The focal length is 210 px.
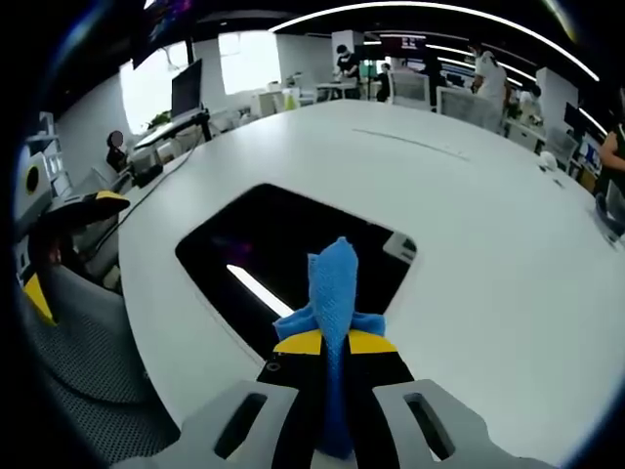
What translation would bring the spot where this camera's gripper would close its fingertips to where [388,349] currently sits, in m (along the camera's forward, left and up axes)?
(-0.046, -0.018, 0.005)

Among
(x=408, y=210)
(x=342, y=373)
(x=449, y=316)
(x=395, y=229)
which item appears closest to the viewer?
(x=342, y=373)

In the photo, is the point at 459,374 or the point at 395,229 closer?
the point at 459,374

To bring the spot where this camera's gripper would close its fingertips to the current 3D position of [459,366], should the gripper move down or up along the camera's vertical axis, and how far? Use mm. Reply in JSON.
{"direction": "down", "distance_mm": 35}

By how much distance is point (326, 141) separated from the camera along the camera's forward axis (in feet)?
1.369

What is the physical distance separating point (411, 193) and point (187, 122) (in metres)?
0.809

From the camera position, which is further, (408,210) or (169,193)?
(169,193)

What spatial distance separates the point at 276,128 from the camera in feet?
1.826

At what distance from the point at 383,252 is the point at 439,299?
6.5 centimetres

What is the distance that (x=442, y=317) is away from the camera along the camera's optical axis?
0.134 meters

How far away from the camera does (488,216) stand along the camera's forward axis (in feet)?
0.694

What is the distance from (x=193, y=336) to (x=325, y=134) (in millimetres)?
481

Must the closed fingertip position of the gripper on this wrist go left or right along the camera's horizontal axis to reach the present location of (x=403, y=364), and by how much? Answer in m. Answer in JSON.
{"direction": "right", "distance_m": 0.021}

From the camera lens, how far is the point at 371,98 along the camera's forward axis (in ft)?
10.924

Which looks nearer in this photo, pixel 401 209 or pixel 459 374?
pixel 459 374

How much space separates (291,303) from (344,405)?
0.303ft

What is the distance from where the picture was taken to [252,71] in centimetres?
344.0

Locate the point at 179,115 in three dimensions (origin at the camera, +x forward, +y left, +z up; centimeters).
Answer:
(64.4, 66.3, 56.8)

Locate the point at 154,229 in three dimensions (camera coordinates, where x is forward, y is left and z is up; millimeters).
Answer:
(248, 270, 17)

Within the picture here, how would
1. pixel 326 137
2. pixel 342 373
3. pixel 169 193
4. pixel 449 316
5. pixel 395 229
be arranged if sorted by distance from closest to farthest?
pixel 342 373 < pixel 449 316 < pixel 395 229 < pixel 169 193 < pixel 326 137

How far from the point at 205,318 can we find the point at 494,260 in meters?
0.286

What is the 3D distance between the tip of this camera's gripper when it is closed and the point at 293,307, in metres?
0.040

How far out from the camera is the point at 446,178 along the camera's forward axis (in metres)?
0.281

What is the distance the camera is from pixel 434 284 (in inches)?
6.10

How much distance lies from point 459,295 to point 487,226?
123 millimetres

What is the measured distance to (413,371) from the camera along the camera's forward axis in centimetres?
10.9

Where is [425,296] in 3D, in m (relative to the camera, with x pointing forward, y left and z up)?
(0.149, -0.082, -0.046)
